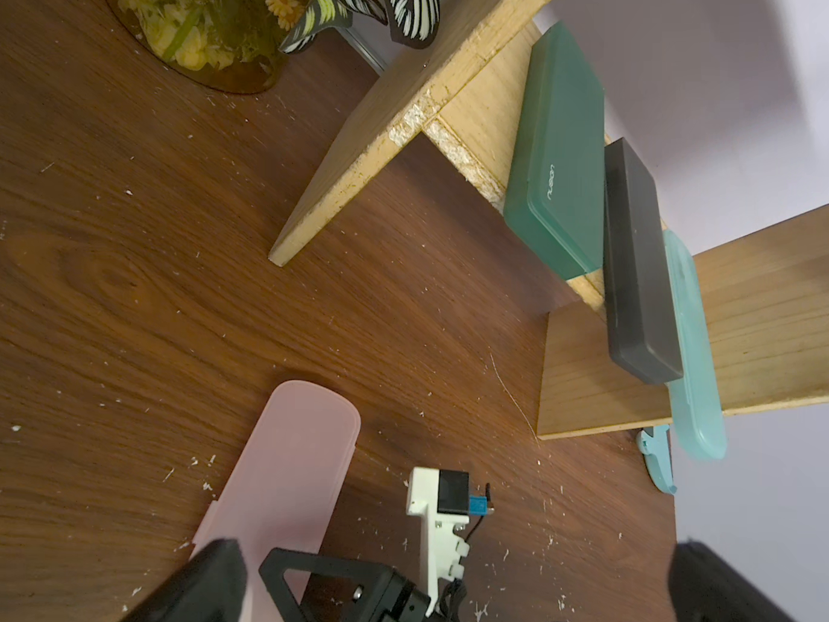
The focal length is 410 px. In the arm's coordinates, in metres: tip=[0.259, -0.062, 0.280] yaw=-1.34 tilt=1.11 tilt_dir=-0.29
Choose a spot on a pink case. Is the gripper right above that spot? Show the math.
Pink case: at (274, 505)
Spot straight below the gripper: (183, 530)
Error right in the picture ≈ 0.048 m
Error up in the picture ≈ 0.015 m
Picture right, in the arm's axes = (cos(yaw), sin(yaw)) = (cos(-1.34), sin(-1.34)) = (0.229, -0.973)
Picture up, in the arm's axes = (-sin(yaw), cos(yaw)) = (0.973, 0.229)
Move = error right × picture right + error up × picture up = 0.048 × (0.229, -0.973) + 0.015 × (0.973, 0.229) = (0.026, -0.043) m
New position = tip + move = (0.259, -0.062) + (0.026, -0.043) = (0.285, -0.105) m
Length of the move = √(0.026² + (-0.043)²) = 0.050 m
Lined up (within 0.02 m)? 0.050 ≥ 0.02, so no
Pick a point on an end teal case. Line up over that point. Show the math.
End teal case: at (555, 196)
Spot straight below the gripper: (183, 530)
Error right in the picture ≈ 0.092 m
Error up in the picture ≈ 0.166 m
Picture right, in the arm's axes = (cos(yaw), sin(yaw)) = (cos(-1.34), sin(-1.34)) = (0.229, -0.973)
Picture up, in the arm's axes = (-sin(yaw), cos(yaw)) = (0.973, 0.229)
Move = error right × picture right + error up × picture up = 0.092 × (0.229, -0.973) + 0.166 × (0.973, 0.229) = (0.183, -0.052) m
New position = tip + move = (0.259, -0.062) + (0.183, -0.052) = (0.442, -0.114) m
Length of the move = √(0.183² + (-0.052)²) = 0.190 m
Already lined up (within 0.02 m)? 0.190 ≥ 0.02, so no
